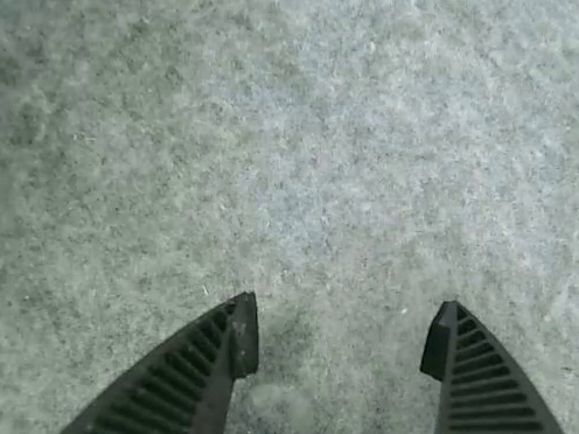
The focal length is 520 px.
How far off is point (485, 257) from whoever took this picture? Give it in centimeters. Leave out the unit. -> 17.5
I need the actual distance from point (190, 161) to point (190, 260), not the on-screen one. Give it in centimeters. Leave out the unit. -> 3.0
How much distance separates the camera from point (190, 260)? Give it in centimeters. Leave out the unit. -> 15.1
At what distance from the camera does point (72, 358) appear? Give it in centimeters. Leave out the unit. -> 13.8
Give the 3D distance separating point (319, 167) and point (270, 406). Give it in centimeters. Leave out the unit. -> 7.4
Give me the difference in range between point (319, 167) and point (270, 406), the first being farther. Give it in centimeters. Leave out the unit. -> 2.3
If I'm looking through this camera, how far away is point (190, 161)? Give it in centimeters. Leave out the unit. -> 15.9
